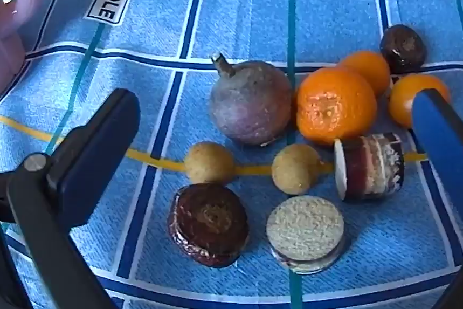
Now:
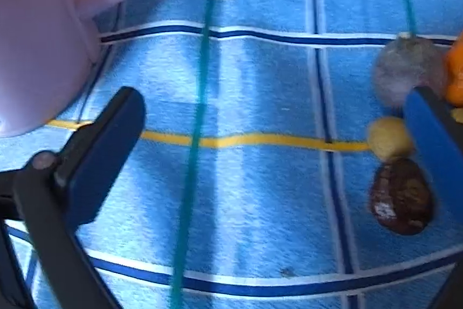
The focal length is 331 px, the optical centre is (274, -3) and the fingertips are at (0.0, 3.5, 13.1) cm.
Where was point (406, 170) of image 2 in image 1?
[210, 195]
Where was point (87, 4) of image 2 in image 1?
[1, 27]
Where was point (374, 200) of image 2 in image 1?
[170, 218]
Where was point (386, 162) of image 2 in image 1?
[195, 185]
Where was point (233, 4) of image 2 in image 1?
[119, 29]
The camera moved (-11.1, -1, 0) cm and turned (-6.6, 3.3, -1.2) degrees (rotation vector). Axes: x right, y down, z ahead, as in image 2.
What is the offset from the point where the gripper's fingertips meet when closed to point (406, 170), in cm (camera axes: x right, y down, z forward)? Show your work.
In image 1: (210, 195)
Lens distortion: too large to triangulate
Depth by eye ≈ 13.3 cm
Right of the camera ≈ 6.3 cm
Down from the camera ≈ 8.3 cm
From the fingertips = (right, down, depth) - fingertips = (6.3, 8.3, 13.3) - (0.0, 3.5, 13.1) = (6.3, 4.8, 0.2) cm
If I closed now, would that point be between the fingertips? no
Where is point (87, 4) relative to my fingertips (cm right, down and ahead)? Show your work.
In image 1: (1, 27)
Lens distortion: too large to triangulate
Depth by eye ≈ 18.5 cm
Right of the camera ≈ -11.8 cm
Down from the camera ≈ 0.4 cm
From the fingertips = (right, down, depth) - fingertips = (-11.8, 0.4, 18.5) - (0.0, 3.5, 13.1) = (-11.8, -3.1, 5.4) cm
If I closed now, would that point be between the fingertips? no
